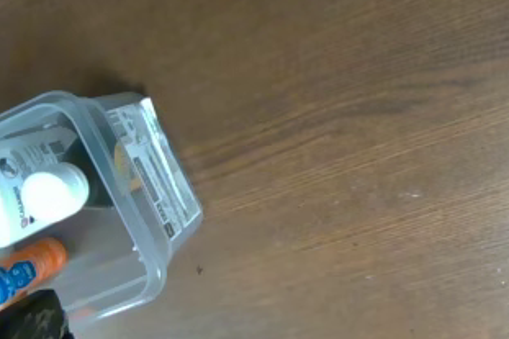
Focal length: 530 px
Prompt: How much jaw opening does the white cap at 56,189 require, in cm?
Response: Somewhere near 3.5 cm.

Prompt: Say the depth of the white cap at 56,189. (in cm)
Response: Estimated at 28.6 cm.

